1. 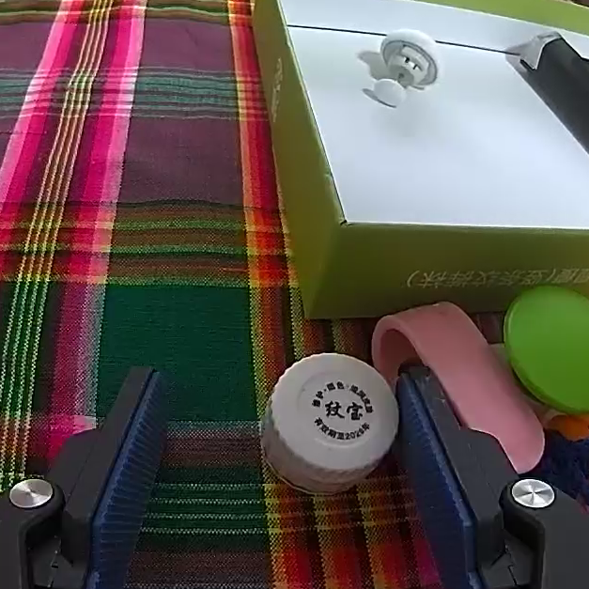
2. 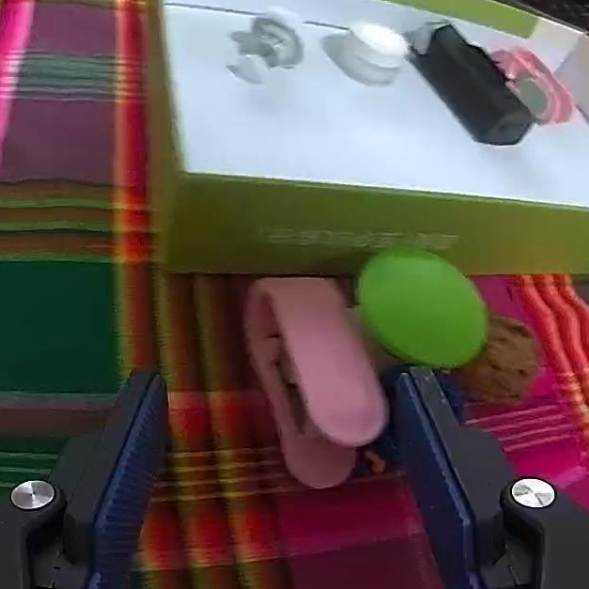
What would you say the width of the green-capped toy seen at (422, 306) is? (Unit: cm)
3 cm
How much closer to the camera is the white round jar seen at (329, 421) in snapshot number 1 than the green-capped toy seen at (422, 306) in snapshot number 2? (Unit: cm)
2 cm
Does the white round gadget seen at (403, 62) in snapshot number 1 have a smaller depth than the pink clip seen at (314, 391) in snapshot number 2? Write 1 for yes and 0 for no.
0
